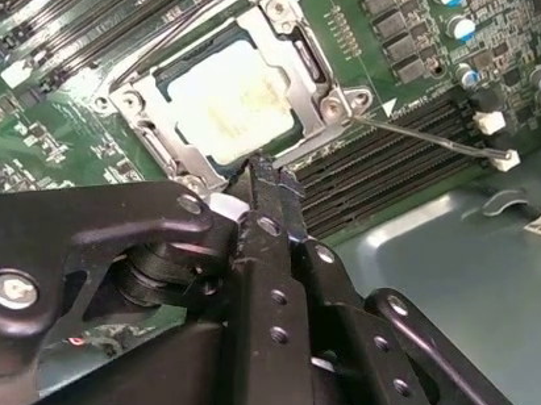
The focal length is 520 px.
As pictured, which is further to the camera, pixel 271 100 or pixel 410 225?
pixel 410 225

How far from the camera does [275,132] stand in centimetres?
22.1

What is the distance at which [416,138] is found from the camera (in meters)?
0.233

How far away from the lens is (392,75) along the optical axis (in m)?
0.221

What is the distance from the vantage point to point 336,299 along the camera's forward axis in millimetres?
108

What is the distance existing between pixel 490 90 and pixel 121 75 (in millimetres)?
144

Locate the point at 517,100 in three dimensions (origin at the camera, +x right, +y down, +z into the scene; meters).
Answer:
(0.104, -0.043, 0.230)

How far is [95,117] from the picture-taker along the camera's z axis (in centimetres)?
22.0

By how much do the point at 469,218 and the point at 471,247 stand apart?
1.8cm

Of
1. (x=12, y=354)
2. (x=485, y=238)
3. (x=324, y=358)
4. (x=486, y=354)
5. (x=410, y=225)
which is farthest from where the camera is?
(x=410, y=225)

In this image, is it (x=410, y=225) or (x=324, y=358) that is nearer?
(x=324, y=358)

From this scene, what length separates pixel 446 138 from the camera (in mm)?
234

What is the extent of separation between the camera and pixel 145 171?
23.5cm

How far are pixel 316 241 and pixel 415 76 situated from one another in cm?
11.3

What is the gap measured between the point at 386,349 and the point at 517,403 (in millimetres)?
99

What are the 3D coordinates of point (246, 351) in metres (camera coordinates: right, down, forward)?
(-0.003, 0.021, 0.074)

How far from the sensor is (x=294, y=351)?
8.0cm

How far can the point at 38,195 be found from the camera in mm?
86

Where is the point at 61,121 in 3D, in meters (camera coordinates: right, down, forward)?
(-0.090, -0.035, 0.220)

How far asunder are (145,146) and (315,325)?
143mm

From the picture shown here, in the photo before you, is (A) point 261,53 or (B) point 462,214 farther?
(B) point 462,214

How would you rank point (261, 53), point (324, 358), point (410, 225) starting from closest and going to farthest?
point (324, 358)
point (261, 53)
point (410, 225)

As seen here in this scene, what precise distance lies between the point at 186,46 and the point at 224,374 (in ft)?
0.521
